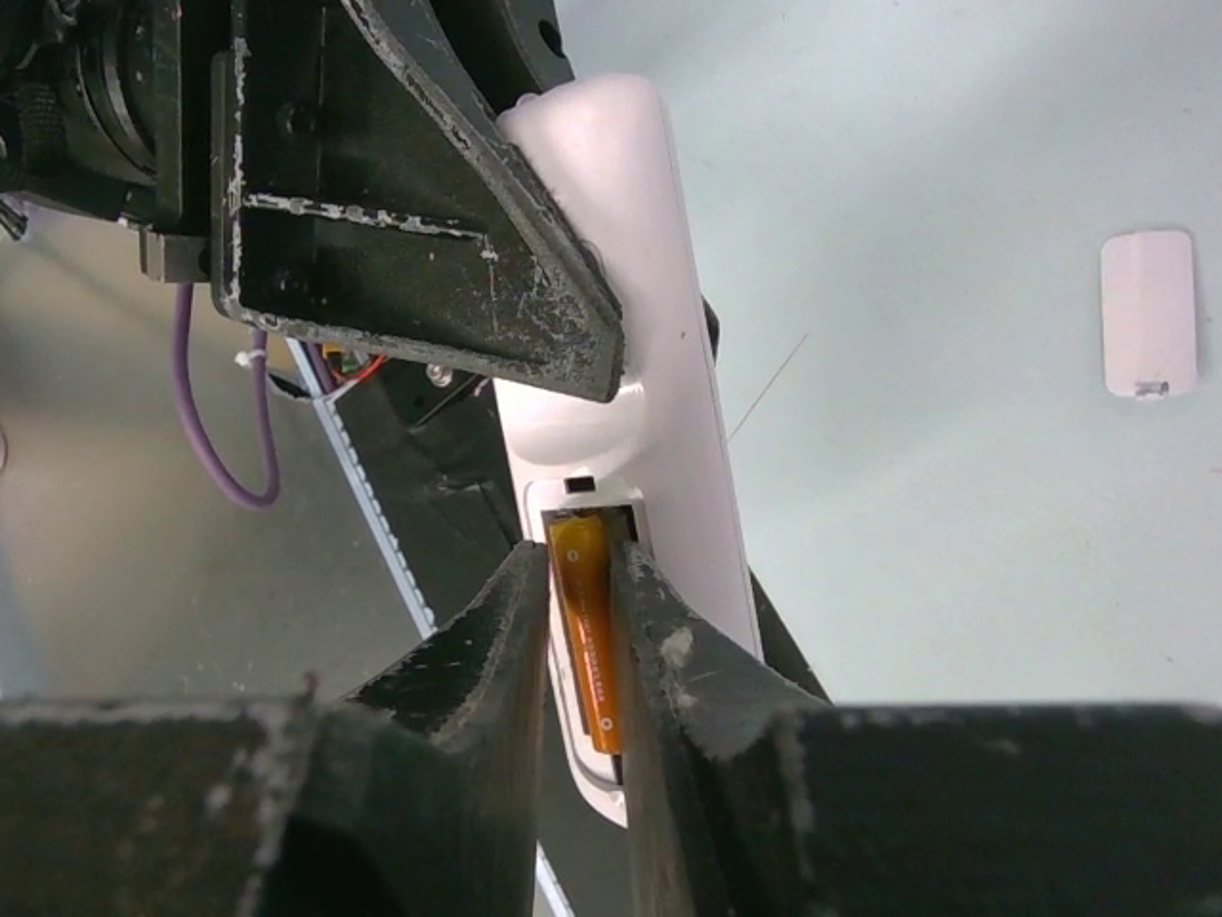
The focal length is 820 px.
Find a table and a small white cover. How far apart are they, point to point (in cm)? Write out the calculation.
Table: at (949, 537), depth ≈ 31.6 cm
Small white cover: at (1148, 312), depth ≈ 29.0 cm
Difference in the image plane ≈ 10.2 cm
Depth difference = 31.6 - 29.0 = 2.6 cm
Total distance = √(difference in the image plane² + depth difference²) = √(10.2² + 2.6²) = 10.5 cm
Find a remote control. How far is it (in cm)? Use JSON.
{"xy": [632, 191], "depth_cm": 13.6}
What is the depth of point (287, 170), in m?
0.15
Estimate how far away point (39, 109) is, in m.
0.21
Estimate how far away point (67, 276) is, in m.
0.58
